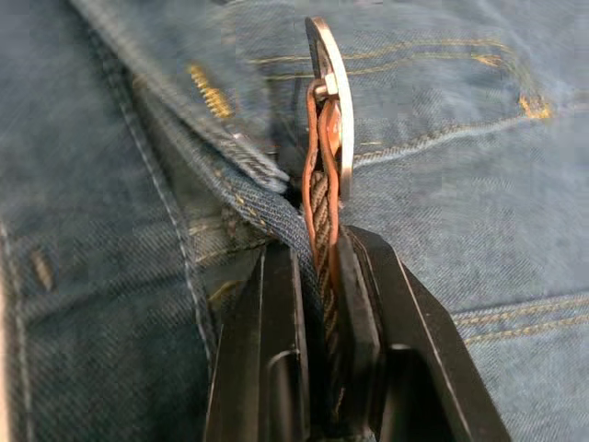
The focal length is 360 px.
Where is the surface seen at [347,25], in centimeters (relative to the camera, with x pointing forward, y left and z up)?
(15.4, -2.2, 8.2)

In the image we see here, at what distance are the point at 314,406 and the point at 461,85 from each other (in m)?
0.15

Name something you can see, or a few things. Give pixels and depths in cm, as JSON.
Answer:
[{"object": "buckle", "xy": [329, 110], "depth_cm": 9.4}]

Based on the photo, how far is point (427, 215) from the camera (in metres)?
0.13

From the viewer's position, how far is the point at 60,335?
83 millimetres

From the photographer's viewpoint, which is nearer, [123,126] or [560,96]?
[123,126]

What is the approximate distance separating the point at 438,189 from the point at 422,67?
0.190ft

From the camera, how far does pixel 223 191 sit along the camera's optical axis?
92mm

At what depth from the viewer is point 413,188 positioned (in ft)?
0.44

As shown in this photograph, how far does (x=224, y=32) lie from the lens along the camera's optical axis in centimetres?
12.6

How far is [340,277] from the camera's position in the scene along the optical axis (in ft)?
0.23

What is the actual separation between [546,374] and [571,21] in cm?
20.5

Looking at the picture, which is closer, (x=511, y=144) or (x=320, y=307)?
(x=320, y=307)

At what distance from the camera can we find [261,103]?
4.57 inches

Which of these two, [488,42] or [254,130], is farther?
[488,42]

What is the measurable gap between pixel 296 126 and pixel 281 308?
0.07m

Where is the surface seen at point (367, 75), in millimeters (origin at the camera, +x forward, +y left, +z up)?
(146, -29, 57)

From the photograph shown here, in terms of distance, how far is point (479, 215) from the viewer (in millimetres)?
144
